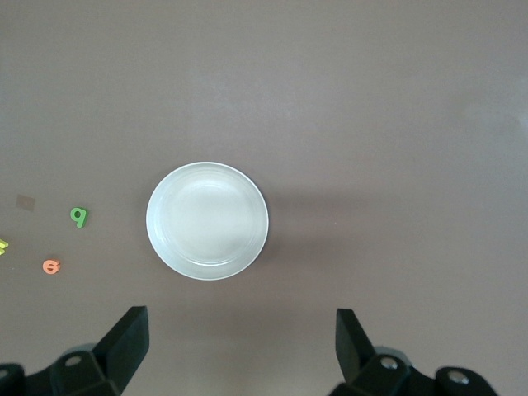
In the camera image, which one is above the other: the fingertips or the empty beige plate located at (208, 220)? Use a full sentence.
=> In the camera image, the empty beige plate located at (208, 220) is above the fingertips.
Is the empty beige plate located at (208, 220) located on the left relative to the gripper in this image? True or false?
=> true
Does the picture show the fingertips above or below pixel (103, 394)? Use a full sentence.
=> The fingertips appear above pixel (103, 394) in the picture.
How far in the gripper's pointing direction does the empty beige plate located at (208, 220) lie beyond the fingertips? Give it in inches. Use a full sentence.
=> To be level with the empty beige plate located at (208, 220), the gripper must still advance 14.9 inches.
